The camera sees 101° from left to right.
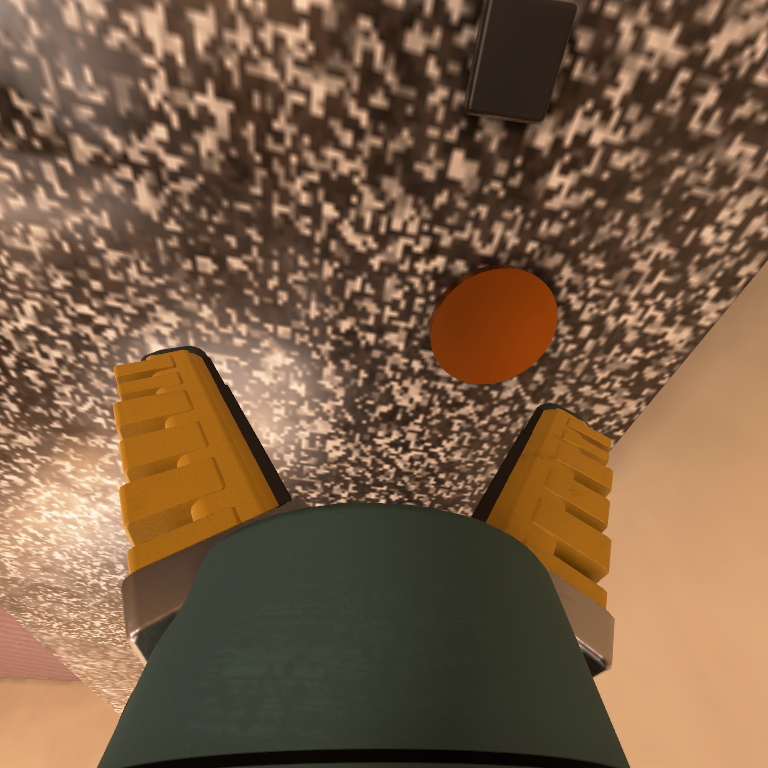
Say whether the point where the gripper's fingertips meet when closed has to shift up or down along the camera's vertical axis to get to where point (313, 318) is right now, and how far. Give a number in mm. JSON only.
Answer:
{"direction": "up", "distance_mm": 47}

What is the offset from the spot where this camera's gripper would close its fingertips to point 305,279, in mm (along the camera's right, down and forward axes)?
(-39, -66, 51)

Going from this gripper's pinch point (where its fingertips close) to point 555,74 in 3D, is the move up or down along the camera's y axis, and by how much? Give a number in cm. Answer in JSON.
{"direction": "up", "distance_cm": 12.5}

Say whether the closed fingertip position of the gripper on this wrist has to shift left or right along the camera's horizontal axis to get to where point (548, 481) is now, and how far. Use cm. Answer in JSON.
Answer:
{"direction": "right", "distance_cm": 4.4}

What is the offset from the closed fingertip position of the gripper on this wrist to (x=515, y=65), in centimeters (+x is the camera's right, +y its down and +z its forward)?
(5.1, -12.7, -0.2)

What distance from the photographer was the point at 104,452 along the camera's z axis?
9.43 inches

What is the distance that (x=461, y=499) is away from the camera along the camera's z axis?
0.900 feet

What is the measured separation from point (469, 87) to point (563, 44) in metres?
0.033

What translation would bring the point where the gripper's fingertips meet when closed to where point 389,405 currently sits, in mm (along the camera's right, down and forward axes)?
(7, 5, 99)

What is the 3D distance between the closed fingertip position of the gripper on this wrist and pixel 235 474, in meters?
0.061

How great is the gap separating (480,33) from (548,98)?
3.4cm

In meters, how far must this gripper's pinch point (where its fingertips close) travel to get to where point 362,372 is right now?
0.086

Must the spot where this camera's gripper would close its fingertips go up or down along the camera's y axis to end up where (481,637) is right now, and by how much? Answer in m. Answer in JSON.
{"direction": "down", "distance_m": 0.017}

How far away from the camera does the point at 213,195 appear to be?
0.147 metres

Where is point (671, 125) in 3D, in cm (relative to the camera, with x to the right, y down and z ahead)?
(12.2, -11.0, 13.4)

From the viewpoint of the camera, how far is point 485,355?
0.611 feet

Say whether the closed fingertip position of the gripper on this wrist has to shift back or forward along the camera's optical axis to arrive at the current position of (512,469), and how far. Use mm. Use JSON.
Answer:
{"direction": "back", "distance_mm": 33}

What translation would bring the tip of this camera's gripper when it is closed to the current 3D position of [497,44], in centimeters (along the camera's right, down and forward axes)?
(4.4, -13.1, -0.5)

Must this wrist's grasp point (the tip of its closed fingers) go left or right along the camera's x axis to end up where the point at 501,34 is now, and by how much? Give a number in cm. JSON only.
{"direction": "right", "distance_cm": 4.5}

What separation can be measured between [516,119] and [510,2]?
32 millimetres
